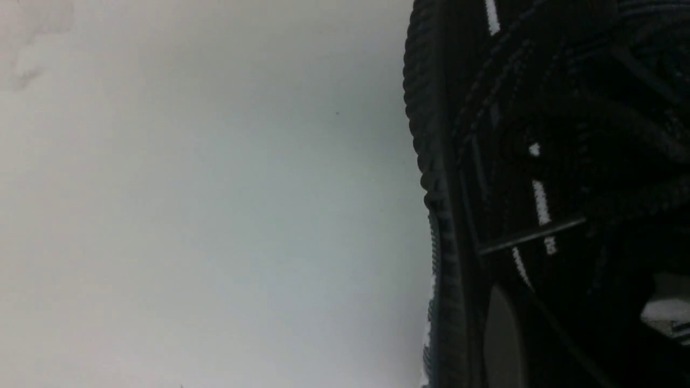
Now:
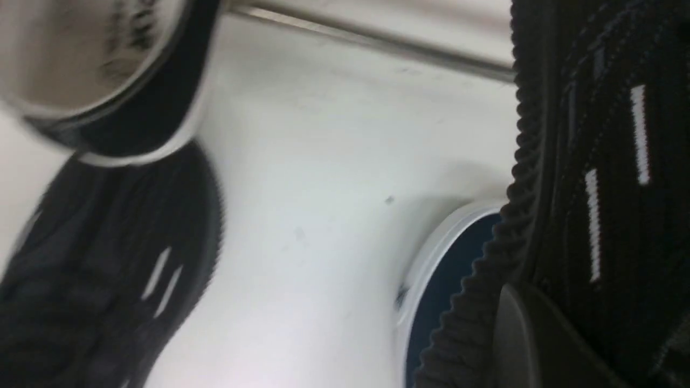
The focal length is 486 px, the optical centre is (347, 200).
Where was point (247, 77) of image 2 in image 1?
out of view
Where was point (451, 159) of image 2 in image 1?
out of view
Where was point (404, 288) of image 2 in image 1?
out of view
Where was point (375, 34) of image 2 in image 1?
out of view
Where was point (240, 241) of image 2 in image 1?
out of view
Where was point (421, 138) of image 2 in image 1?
out of view
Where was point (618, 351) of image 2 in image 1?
on the gripper
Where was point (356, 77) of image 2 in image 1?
out of view
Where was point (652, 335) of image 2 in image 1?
on the gripper
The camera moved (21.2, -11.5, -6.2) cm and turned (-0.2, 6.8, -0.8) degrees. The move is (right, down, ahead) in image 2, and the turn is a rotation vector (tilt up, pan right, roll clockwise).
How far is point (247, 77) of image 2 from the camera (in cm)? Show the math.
In image 1: out of view, so can't triangulate
Depth ≈ 31.3 cm
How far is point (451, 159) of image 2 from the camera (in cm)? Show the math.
In image 1: out of view, so can't triangulate
Depth ≈ 32.4 cm
